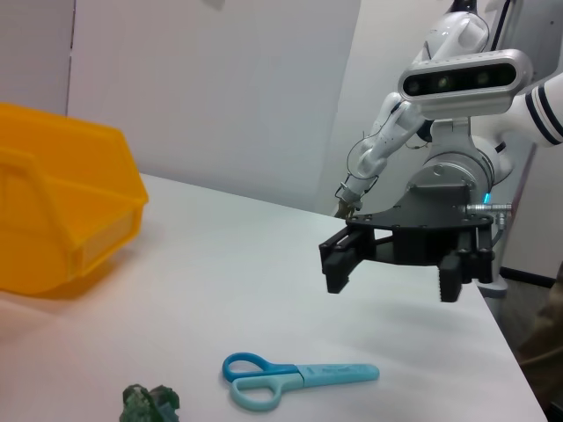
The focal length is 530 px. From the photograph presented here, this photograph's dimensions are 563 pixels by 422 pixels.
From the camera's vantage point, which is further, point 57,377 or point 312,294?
point 312,294

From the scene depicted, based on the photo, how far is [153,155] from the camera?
2.727ft

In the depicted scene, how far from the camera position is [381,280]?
1.947ft

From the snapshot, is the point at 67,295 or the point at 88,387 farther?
the point at 67,295

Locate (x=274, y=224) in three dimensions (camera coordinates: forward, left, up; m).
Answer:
(0.697, 0.001, -0.015)

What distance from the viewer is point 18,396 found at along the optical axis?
323 mm

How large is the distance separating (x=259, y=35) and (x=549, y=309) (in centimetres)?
119.3

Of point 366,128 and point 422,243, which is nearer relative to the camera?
point 422,243

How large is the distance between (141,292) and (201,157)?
39.0 centimetres

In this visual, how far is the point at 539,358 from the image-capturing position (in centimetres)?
147.1

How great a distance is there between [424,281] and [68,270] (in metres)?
0.39

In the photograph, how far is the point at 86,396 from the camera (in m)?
0.33

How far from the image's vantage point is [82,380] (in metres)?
0.35

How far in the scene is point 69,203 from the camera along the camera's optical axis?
0.51 m

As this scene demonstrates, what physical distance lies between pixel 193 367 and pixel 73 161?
0.24 m

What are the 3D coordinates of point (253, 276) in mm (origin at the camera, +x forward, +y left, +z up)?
(539, 22, -64)

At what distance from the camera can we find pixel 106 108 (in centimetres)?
81.4

